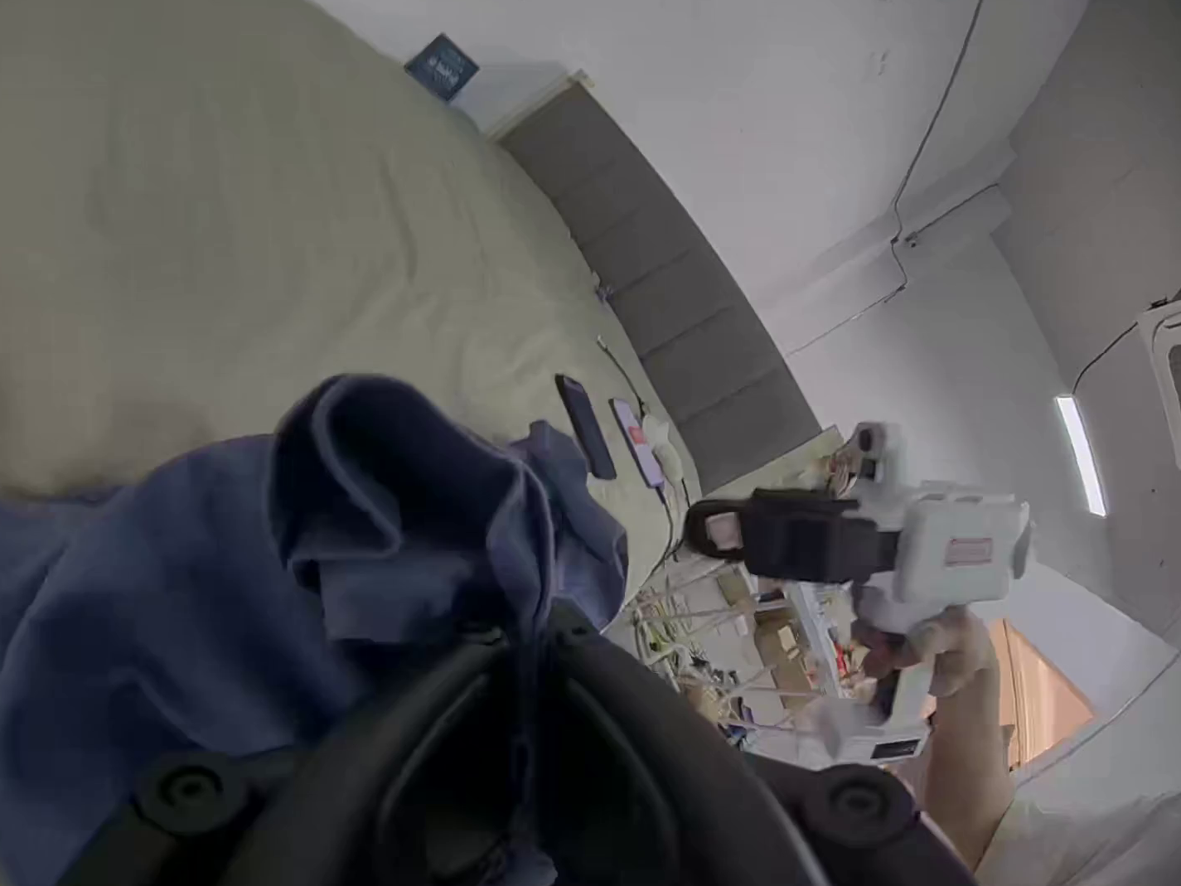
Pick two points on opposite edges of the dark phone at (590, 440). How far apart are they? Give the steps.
Physical span ~ 14.9 cm
Endpoints: (567, 376), (605, 479)
Span in pixels = sqrt((605 - 567)**2 + (479 - 376)**2) = 110 px
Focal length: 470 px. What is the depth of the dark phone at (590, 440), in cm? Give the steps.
Depth = focal length * physical span / span in pixels = 470 * 14.9 / 110 = 63.7 cm
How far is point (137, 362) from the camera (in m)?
0.159
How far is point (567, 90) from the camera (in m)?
1.142
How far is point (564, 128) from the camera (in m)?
1.130
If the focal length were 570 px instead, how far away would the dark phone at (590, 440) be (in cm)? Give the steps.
Depth = focal length * physical span / span in pixels = 570 * 14.9 / 110 = 77.2 cm
